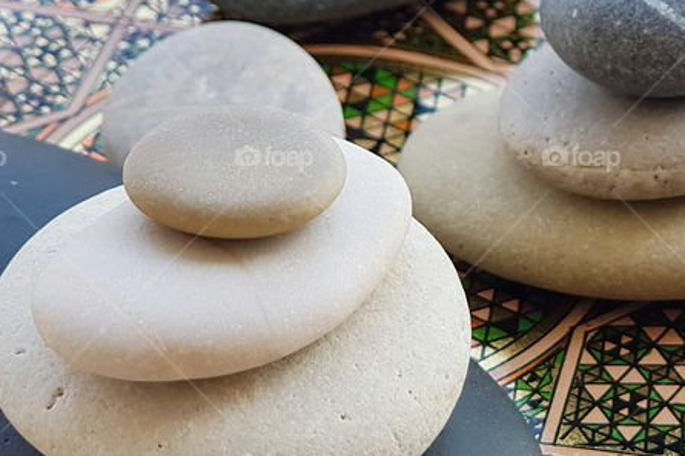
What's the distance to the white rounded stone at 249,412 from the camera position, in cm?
33.6 centimetres
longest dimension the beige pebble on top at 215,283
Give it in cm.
5.9 centimetres
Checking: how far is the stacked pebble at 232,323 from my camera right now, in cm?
32.8 centimetres
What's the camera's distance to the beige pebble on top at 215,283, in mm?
331 millimetres
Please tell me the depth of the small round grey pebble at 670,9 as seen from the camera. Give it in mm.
389 millimetres
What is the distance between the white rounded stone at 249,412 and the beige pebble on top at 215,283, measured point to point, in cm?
2.2 centimetres
